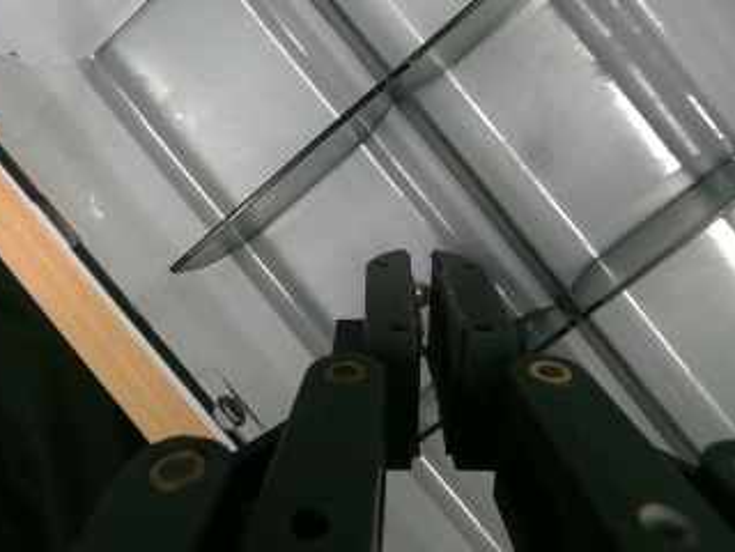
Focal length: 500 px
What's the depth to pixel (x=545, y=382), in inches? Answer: 2.6
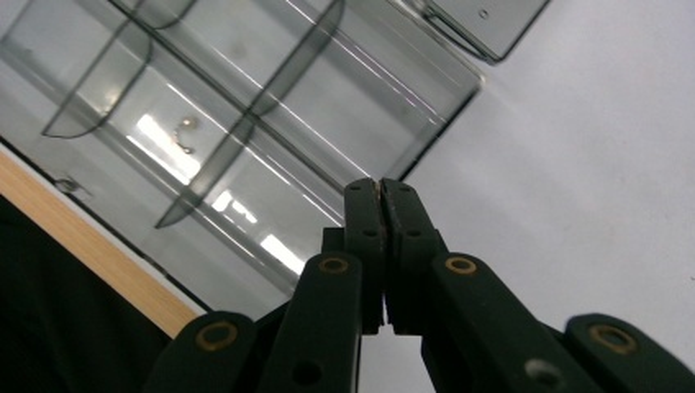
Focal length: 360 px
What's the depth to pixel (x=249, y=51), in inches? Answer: 6.3
